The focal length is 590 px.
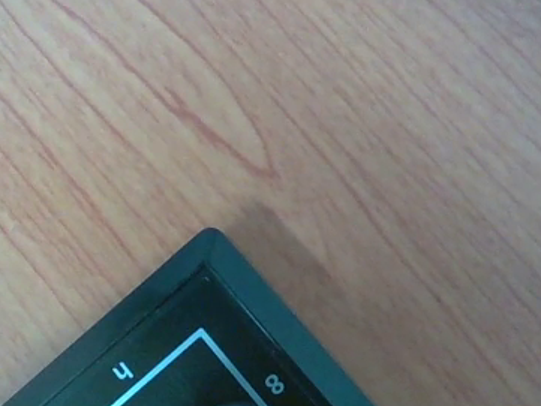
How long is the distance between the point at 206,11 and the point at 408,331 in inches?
3.33

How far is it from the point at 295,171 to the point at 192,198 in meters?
0.023

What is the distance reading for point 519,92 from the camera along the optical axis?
0.127 m

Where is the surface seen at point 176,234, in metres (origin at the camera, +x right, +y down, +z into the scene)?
(-0.021, 0.007, 0.127)

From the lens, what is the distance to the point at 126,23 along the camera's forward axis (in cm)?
14.0

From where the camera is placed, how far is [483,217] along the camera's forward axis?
12.2 centimetres

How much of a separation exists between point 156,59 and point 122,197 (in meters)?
0.033

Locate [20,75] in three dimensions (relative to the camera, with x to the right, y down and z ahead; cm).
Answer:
(-5.9, -3.0, 13.9)

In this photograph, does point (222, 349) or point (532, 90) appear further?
point (532, 90)

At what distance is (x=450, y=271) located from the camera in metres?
0.120

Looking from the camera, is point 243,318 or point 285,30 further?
point 285,30

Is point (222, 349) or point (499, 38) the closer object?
point (222, 349)

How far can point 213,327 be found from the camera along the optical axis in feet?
0.346

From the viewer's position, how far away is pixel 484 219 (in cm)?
12.2

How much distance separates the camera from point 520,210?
122 mm

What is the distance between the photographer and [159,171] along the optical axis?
13.1 centimetres

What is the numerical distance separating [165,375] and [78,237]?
4.2cm

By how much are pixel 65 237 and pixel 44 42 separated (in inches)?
1.88

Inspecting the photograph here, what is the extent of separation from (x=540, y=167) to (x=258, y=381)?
0.239 feet

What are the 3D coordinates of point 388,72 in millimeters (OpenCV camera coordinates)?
(26, -28, 131)

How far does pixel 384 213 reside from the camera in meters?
0.124
